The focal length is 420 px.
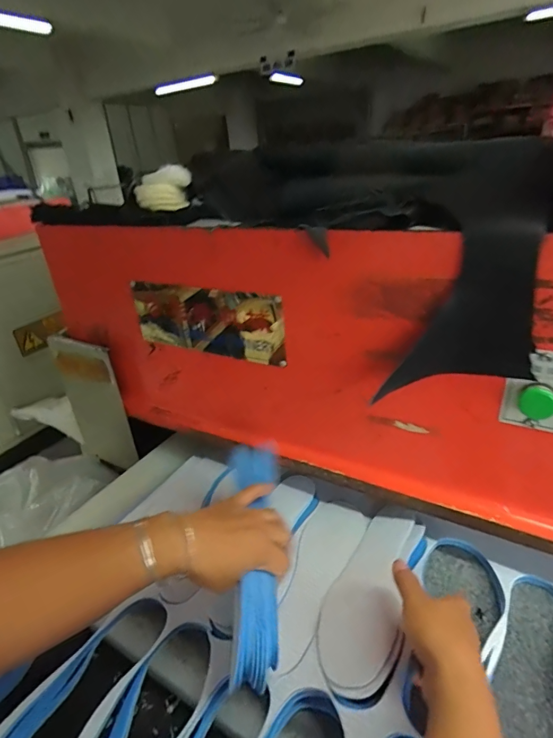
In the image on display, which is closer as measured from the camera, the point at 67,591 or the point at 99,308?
the point at 67,591

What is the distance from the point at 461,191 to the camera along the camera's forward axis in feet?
1.50

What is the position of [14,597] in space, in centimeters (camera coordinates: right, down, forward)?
(-19.8, 17.2, 31.3)

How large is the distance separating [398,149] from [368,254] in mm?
180

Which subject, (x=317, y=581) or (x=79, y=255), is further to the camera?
(x=79, y=255)

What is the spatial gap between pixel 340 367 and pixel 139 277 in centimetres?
35.7

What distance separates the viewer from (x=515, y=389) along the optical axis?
0.43 meters

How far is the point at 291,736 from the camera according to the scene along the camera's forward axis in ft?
1.30

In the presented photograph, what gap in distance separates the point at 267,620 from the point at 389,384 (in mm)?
267

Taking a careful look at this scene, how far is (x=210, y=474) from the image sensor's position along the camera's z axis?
71.2 centimetres

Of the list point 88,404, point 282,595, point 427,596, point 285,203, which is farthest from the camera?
point 88,404

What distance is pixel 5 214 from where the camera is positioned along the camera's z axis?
40.48 inches

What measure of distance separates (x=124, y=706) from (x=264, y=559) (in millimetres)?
208

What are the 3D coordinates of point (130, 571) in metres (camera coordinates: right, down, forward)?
(-0.125, 0.174, 0.357)

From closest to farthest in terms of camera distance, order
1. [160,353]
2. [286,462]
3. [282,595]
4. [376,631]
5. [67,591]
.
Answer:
1. [67,591]
2. [376,631]
3. [282,595]
4. [286,462]
5. [160,353]

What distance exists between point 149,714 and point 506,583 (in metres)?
0.43

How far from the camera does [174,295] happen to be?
0.64 meters

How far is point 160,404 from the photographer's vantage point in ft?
2.43

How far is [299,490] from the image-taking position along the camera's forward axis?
65.4 cm

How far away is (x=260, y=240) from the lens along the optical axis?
1.660 ft

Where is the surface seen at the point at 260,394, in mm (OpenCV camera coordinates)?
(-24, 39, 624)

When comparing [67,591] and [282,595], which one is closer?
[67,591]

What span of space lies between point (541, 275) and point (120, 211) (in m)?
0.59
